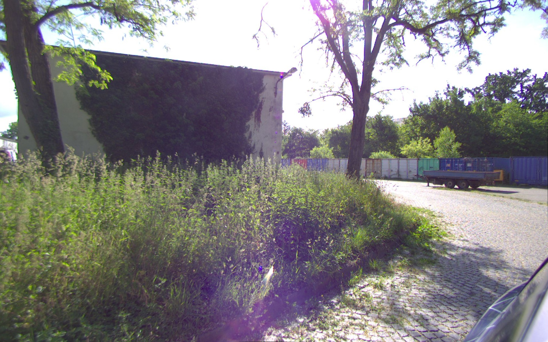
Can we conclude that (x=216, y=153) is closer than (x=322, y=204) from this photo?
No

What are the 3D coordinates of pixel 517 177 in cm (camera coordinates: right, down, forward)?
(2247, 84, 2580)

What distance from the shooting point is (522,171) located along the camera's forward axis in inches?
1004

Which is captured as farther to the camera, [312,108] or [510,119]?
[510,119]

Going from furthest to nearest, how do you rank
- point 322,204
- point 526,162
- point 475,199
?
point 526,162, point 475,199, point 322,204

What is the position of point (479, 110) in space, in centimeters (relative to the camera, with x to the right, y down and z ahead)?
(3345, -887, 4540)

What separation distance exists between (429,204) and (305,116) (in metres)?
6.30

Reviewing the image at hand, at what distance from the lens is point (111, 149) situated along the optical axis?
10045mm

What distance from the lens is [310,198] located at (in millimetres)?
5396

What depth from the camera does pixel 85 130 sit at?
962cm

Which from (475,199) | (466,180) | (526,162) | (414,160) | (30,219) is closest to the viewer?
(30,219)

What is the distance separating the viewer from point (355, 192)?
20.2 ft

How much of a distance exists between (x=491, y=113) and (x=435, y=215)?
55.9m

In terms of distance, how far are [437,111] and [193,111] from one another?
48.1m

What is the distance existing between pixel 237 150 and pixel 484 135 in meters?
51.6

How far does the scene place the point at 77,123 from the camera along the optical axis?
374 inches

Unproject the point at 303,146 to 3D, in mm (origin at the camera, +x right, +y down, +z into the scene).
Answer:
(9230, -5747, 79342)

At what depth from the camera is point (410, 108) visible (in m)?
50.6

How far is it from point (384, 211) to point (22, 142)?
1078cm

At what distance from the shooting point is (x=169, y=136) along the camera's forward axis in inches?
428

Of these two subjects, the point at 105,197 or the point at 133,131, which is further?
the point at 133,131

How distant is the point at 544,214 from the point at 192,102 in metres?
13.0

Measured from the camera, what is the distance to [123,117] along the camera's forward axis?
1006 centimetres
